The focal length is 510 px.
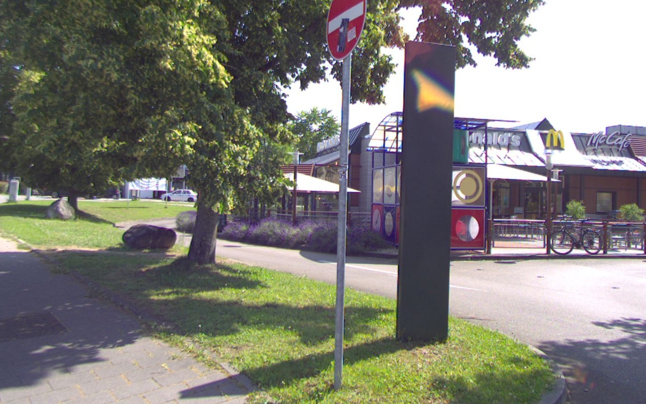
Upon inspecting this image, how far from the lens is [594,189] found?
93.2 ft

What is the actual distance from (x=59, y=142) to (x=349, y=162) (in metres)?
2.53

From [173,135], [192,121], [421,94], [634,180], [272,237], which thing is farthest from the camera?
[634,180]

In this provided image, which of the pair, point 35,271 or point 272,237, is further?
point 272,237

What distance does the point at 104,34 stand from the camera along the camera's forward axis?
436 centimetres

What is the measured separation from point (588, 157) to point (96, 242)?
24.6 m

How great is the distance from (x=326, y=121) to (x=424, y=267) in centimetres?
3391

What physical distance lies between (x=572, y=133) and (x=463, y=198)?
16.4 meters

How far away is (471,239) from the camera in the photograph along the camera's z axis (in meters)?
16.2

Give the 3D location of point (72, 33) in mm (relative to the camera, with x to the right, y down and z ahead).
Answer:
(-2036, -1317, 4041)

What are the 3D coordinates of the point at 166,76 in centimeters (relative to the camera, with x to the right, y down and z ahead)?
(-139, -107, 445)

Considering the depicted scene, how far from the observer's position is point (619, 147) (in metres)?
28.1

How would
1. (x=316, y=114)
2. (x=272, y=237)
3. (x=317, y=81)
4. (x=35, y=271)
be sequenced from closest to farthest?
(x=35, y=271), (x=317, y=81), (x=272, y=237), (x=316, y=114)

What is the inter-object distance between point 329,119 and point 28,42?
4040cm

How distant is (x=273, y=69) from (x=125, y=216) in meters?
24.3

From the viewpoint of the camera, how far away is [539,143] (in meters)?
27.0

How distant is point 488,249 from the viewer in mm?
15240

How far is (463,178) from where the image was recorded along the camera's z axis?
49.6ft

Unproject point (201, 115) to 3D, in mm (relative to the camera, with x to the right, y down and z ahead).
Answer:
(-1267, -870, 5253)

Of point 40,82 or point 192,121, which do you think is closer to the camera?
point 192,121

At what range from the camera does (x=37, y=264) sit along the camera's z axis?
325 inches

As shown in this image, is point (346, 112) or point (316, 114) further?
point (316, 114)

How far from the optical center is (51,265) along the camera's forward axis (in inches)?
316
